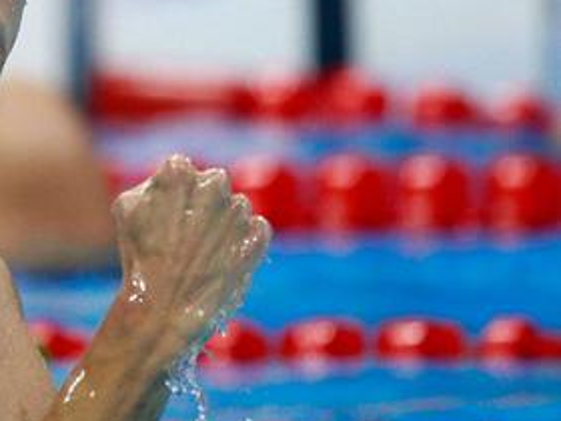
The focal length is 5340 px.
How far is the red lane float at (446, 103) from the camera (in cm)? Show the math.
Edge pixels: (411, 107), (479, 107)
Actual size ≈ 25.0 cm
Size in pixels = 479 - 411 = 68 px
Depth = focal length × actual size / size in pixels = 5340 × 25.0 / 68 = 1963.2 cm
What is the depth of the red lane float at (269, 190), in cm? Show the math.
Edge pixels: (238, 161), (303, 226)
Actual size ≈ 29.4 cm
Size in pixels = √((303 - 238)² + (226 - 161)²) = 92 px
Depth = focal length × actual size / size in pixels = 5340 × 29.4 / 92 = 1706.5 cm
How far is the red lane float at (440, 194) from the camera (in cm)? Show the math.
Edge pixels: (434, 154), (434, 234)
Actual size ≈ 25.1 cm
Size in pixels = 234 - 154 = 80 px
Depth = focal length × actual size / size in pixels = 5340 × 25.1 / 80 = 1675.4 cm
